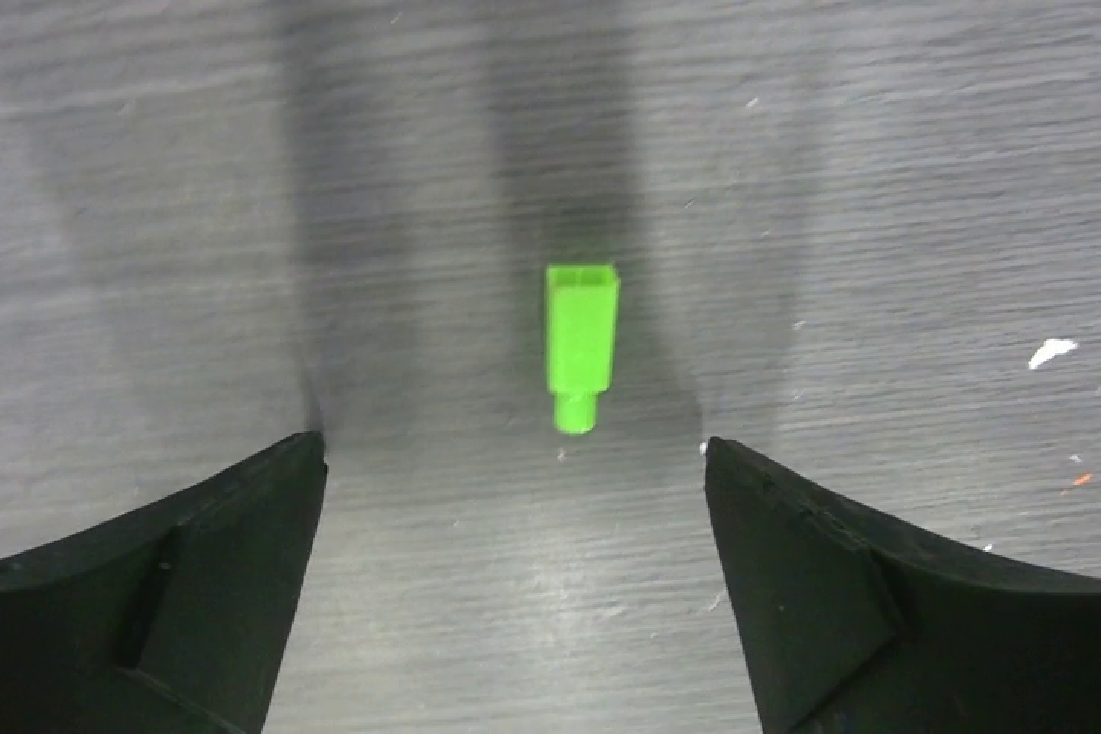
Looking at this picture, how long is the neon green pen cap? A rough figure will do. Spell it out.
Four centimetres.

